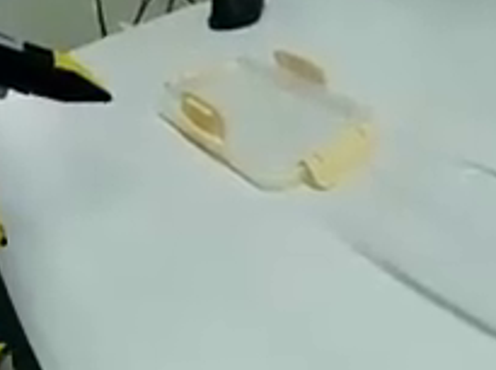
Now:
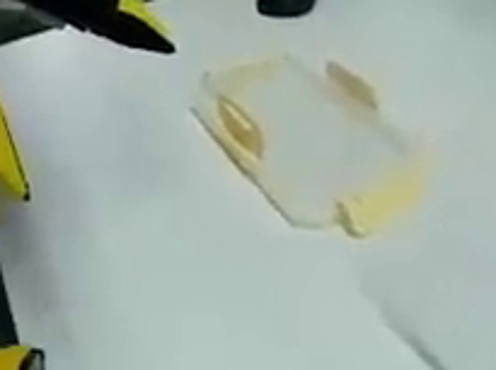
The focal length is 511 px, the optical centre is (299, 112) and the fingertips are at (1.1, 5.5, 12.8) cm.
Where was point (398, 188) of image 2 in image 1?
[357, 145]
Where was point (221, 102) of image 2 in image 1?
[184, 99]
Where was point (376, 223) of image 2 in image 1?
[339, 176]
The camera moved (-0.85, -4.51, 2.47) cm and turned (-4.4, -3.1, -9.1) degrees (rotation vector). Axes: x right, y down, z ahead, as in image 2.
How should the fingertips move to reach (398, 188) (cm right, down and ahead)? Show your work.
Match in image 1: (357, 145)
Lens distortion: small
Without the rotation = (357, 145) rotated by (4.4, 3.1, 9.1) degrees = (382, 117)
Disparity in y = 117 - 188 = -71 px
Pixels from centre = 117 - 112 = 5 px
Depth = (focal length * move down - pixels from centre * move ahead) / disparity = (511 * (-4.51) - 5 * 2.47) / (-71) = (-2304.61 - 12.35) / (-71) = -2316.96 / (-71) = 32.6 cm
Right of the camera = (x - centre x) * depth / focal length = (398 - 299) * 32.6 / 511 = 6.3 cm
Down from the camera = (y - centre y) * depth / focal length = (188 - 112) * 32.6 / 511 = 4.8 cm
From the fingertips = (right, down, depth) - fingertips = (6.3, 4.8, 32.6) - (1.1, 5.5, 12.8) = (5.2, -0.7, 19.8) cm
Between the fingers? no
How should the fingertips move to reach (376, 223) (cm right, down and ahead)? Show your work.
Match in image 1: (339, 176)
Lens distortion: small
Without the rotation = (339, 176) rotated by (4.4, 3.1, 9.1) degrees = (359, 145)
Disparity in y = 145 - 223 = -78 px
Pixels from centre = 145 - 112 = 33 px
Depth = (focal length * move down - pixels from centre * move ahead) / disparity = (511 * (-4.51) - 33 * 2.47) / (-78) = (-2304.61 - 81.51) / (-78) = -2386.12 / (-78) = 30.6 cm
Right of the camera ~ 4.7 cm
Down from the camera ~ 6.8 cm
From the fingertips = (right, down, depth) - fingertips = (4.7, 6.8, 30.6) - (1.1, 5.5, 12.8) = (3.6, 1.3, 17.8) cm
Between the fingers? no
